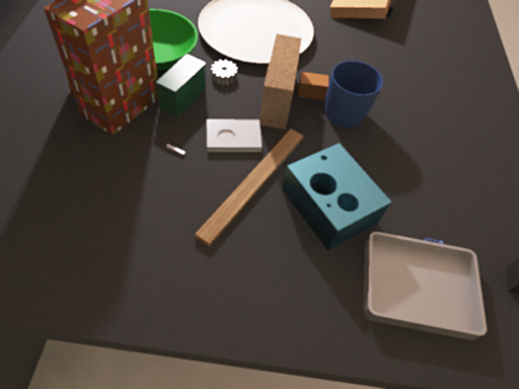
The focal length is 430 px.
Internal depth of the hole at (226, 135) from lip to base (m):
0.004 metres
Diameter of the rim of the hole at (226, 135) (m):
0.032 metres
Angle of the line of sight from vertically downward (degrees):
35°
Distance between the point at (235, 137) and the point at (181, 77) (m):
0.141 metres
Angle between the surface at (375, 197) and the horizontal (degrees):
0°
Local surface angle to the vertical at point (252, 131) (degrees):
90°
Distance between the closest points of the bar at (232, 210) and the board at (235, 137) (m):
0.016 metres
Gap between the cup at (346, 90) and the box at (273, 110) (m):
0.062 metres
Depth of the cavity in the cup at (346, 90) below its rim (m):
0.083 metres
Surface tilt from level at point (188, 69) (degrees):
1°
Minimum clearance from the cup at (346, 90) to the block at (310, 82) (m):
0.007 metres
